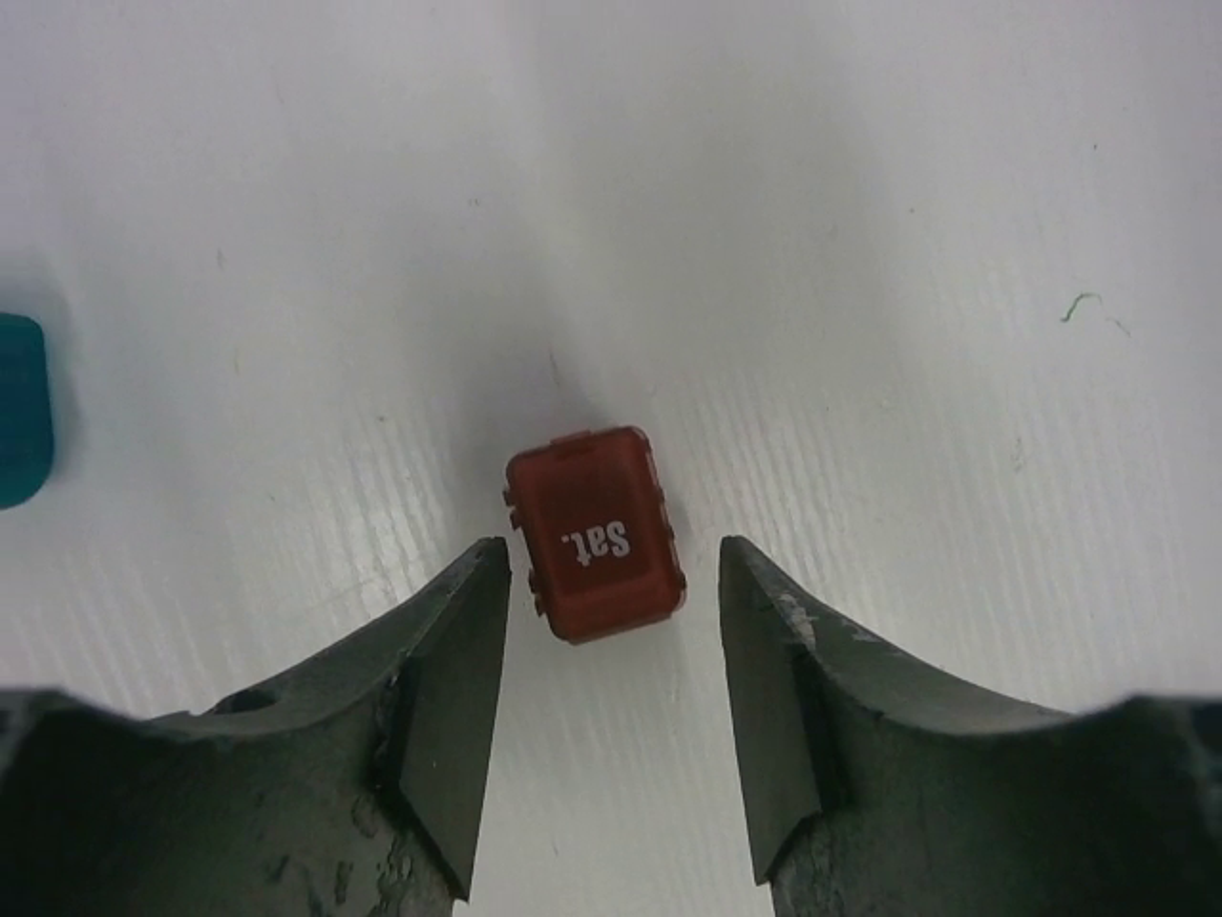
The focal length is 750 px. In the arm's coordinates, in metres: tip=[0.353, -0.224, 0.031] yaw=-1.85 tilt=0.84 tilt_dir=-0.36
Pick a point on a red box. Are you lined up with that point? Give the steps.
Red box: pixel (583, 495)
Where the gripper would land if lowered straight down: (611, 553)
Error right in the image ≈ -0.006 m
Error up in the image ≈ 0.013 m
Image right, in the arm's axes = (cos(yaw), sin(yaw)) = (cos(-1.85), sin(-1.85)) = (-0.276, -0.961)
Image up, in the arm's axes = (-sin(yaw), cos(yaw)) = (0.961, -0.276)
Move = error right * image right + error up * image up = -0.006 * (-0.276, -0.961) + 0.013 * (0.961, -0.276) = (0.014, 0.002) m
Goal = tip + move = (0.353, -0.224) + (0.014, 0.002) = (0.367, -0.222) m
Distance to move = sqrt(0.014^2 + 0.002^2) = 0.014 m
Lined up (within 0.02 m)? 0.014 < 0.02, so yes
